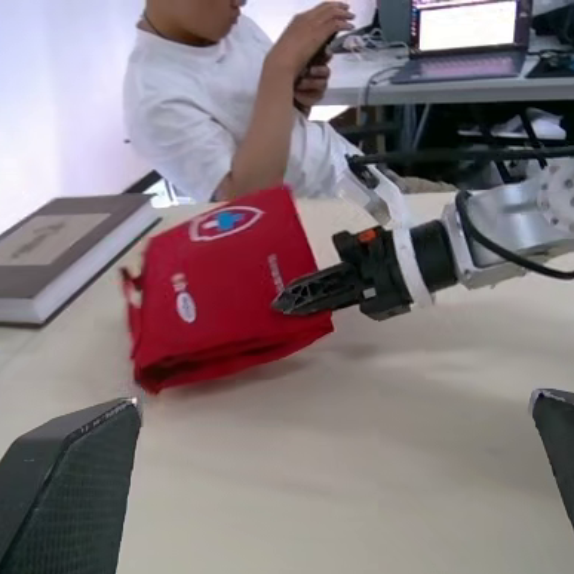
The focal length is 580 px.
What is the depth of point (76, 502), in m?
0.074
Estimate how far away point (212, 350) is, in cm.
41.4
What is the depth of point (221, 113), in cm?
100.8
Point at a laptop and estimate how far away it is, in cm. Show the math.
Location: (496, 52)
Edge pixels: (411, 42), (528, 42)
Size in pixels = 528 - 411 = 117 px
Physical size: about 27.0 cm
Distance from the camera = focal length * physical size / size in pixels = 580 * 27.0 / 117 = 133.8 cm
